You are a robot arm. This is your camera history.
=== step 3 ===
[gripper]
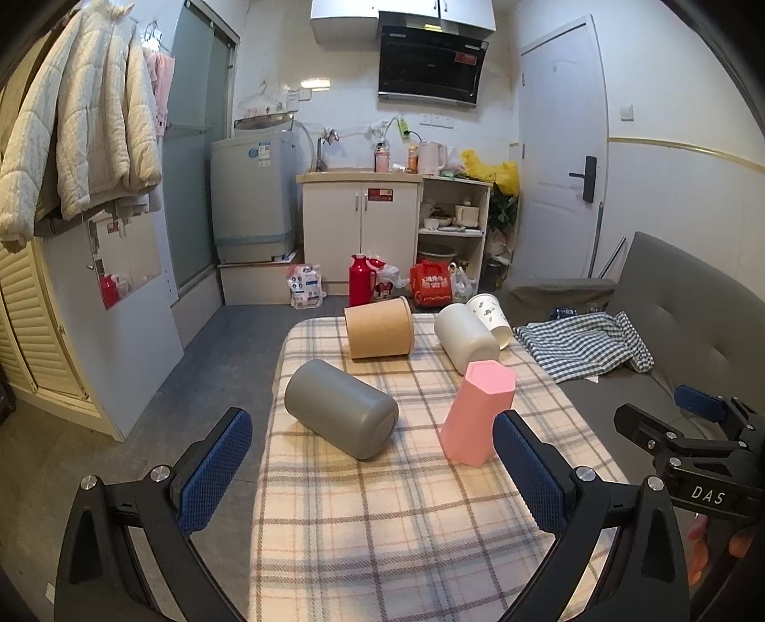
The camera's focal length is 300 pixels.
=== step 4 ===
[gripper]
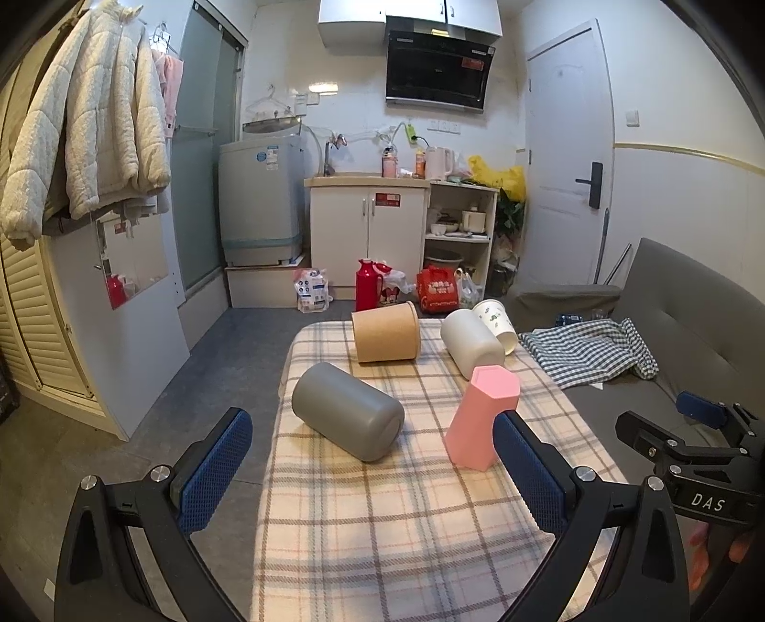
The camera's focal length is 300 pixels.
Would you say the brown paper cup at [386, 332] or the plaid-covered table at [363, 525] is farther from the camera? The brown paper cup.
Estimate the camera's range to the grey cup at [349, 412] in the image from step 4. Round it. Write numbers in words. Twenty-seven centimetres.
